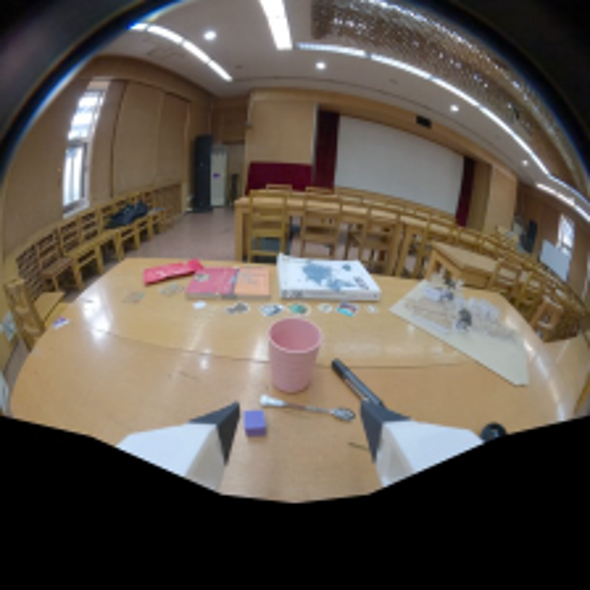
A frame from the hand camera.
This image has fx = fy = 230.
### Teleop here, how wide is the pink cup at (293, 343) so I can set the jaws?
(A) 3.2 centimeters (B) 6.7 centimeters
B

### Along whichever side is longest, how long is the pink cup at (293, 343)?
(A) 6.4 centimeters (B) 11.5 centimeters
B

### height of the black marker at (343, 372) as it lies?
1.9 centimeters.

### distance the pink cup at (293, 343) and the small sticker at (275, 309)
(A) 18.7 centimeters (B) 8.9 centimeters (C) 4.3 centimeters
A

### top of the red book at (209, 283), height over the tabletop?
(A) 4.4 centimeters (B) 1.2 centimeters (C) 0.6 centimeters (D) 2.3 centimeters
D

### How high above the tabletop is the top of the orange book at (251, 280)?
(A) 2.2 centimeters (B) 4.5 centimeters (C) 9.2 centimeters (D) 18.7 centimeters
A

